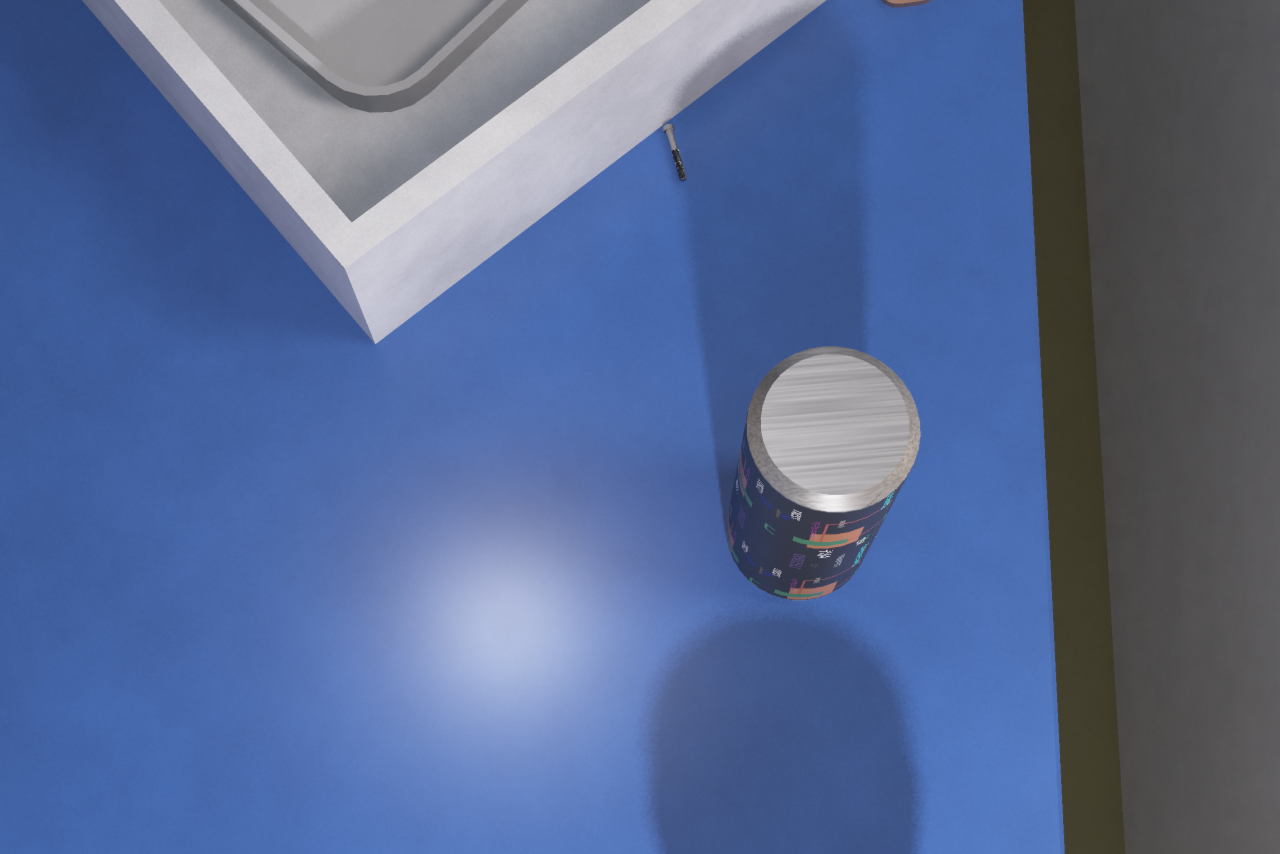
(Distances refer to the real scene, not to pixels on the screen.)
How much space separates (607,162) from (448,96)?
0.234ft

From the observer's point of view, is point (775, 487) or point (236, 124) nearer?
point (775, 487)

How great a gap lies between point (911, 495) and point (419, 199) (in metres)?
0.214

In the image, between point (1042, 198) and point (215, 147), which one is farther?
point (1042, 198)

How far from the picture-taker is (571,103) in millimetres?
634

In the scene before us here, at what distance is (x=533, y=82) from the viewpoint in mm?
713

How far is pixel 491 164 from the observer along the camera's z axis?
627 millimetres

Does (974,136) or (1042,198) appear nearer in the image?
(974,136)

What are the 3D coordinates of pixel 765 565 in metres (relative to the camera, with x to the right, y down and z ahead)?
(0.044, 0.048, 0.613)

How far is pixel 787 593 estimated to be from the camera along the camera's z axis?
2.092 ft

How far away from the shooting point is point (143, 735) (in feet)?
2.085

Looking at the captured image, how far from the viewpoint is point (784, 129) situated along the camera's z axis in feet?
2.331

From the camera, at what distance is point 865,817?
0.627 metres

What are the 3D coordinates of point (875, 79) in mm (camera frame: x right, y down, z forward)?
(96, -142, 717)

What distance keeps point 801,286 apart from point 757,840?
213 mm

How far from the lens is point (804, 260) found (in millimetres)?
693

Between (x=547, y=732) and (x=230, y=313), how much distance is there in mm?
206
